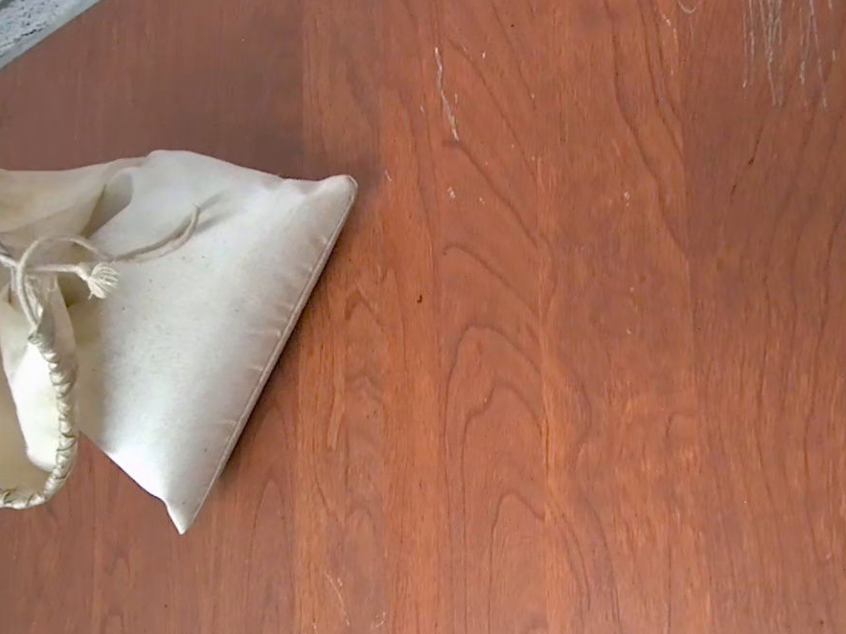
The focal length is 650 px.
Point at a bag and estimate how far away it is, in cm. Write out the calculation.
Position in the image: (115, 316)
Edge pixels: (20, 508), (64, 172)
Size in the image = sqrt((64 - 20)**2 + (508 - 172)**2) = 339 px
Actual size ~ 14.7 cm
Distance = focal length * actual size / size in the image = 650 * 14.7 / 339 = 28.2 cm
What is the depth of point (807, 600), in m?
0.223
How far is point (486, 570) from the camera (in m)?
0.285
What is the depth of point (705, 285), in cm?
25.4
